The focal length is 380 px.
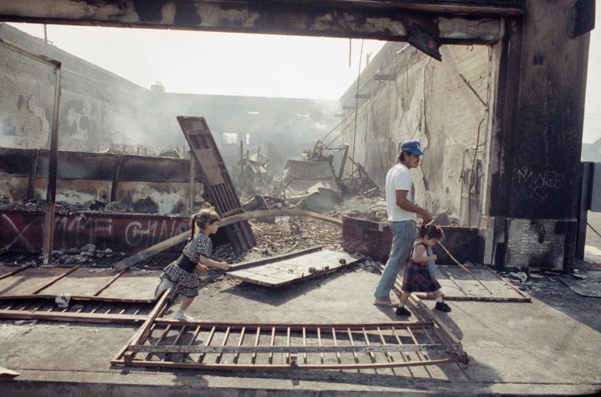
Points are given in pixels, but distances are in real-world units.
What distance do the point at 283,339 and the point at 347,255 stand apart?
313cm

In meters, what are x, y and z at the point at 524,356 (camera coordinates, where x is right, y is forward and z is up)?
(2.02, 3.40, -1.42)

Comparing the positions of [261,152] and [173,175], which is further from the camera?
[261,152]

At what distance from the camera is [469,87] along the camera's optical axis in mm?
7781

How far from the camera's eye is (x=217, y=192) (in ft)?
24.2

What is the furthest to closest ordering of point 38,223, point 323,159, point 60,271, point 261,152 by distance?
1. point 261,152
2. point 323,159
3. point 38,223
4. point 60,271

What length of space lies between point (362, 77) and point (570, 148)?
15968mm

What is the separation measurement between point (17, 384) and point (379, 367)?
2.73 metres

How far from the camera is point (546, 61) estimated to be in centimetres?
597

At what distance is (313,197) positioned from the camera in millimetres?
12422

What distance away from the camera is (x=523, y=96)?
6.00 metres

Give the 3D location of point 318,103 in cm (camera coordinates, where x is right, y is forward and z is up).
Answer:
(169, 3566, 897)

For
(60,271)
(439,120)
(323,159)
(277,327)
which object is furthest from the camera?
(323,159)

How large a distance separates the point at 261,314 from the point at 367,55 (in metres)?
18.5

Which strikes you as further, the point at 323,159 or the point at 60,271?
the point at 323,159

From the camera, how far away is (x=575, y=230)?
6203 millimetres

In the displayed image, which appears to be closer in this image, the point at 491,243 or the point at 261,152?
the point at 491,243

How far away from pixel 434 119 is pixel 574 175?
13.5ft

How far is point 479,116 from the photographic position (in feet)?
23.9

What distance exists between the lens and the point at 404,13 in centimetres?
607

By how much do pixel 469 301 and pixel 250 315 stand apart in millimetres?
2833

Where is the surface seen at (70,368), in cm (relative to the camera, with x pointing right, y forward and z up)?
(-180, 296, -133)

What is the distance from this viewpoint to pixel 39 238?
649 cm
